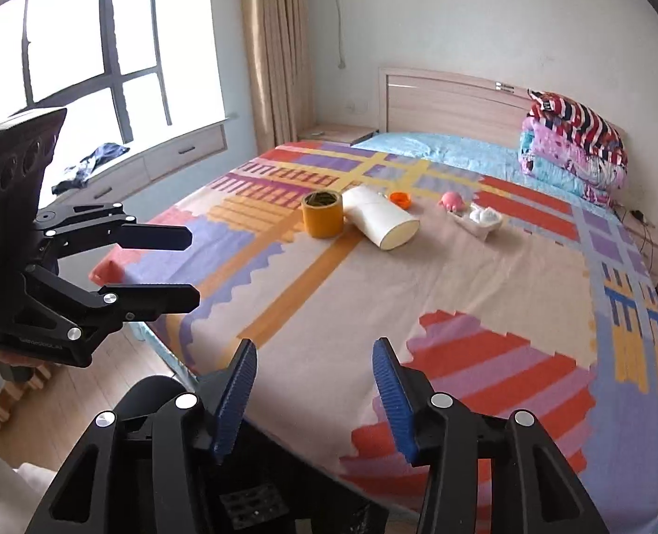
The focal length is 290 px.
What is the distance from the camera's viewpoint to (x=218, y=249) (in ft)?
1.097

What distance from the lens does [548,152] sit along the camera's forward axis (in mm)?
1072

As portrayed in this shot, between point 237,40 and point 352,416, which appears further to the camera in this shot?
point 237,40

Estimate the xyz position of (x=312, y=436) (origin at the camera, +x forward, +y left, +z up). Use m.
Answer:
(0.178, 0.011, -0.120)

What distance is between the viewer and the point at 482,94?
143.6cm

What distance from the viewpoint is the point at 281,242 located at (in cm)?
33.2

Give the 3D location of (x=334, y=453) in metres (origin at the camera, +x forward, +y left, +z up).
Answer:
(0.172, -0.005, -0.131)

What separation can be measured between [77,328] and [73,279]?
1535mm

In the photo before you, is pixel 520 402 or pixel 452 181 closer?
pixel 520 402

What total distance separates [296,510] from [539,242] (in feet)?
1.651

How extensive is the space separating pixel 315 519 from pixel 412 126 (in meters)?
2.188

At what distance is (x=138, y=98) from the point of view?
153.2 centimetres

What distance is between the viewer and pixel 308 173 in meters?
0.486

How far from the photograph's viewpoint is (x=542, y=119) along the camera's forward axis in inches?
40.05

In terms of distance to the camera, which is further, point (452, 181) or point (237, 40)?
point (237, 40)

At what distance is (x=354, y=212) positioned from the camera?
0.330 meters

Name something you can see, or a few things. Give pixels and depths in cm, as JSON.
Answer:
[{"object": "white paper roll", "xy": [381, 221], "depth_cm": 30.2}, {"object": "yellow tape roll", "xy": [323, 214], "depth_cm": 31.2}, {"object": "pink toy", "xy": [451, 201], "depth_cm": 35.2}, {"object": "low cabinet", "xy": [171, 156], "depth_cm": 134.8}, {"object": "black-lined trash bin", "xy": [264, 501], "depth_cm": 30.7}]

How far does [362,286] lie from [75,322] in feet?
0.757
